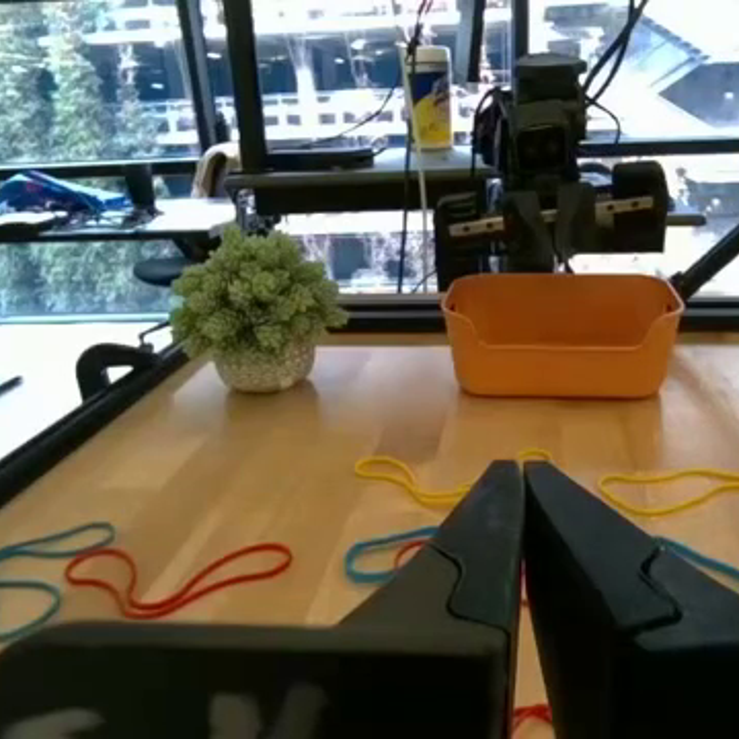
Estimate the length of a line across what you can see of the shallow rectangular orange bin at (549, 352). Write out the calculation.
Actual span ~ 18.4 cm
Edge pixels: (448, 335), (674, 335)
Apparent span = 674 - 448 = 226 px
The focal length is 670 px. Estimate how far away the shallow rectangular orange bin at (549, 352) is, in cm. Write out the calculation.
Distance = focal length * actual span / apparent span = 670 * 18.4 / 226 = 54.5 cm
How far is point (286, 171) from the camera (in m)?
1.117
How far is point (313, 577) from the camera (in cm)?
36.7
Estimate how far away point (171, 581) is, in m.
0.368
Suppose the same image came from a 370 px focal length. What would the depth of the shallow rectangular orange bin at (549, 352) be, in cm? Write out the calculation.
Distance = focal length * actual span / apparent span = 370 * 18.4 / 226 = 30.1 cm
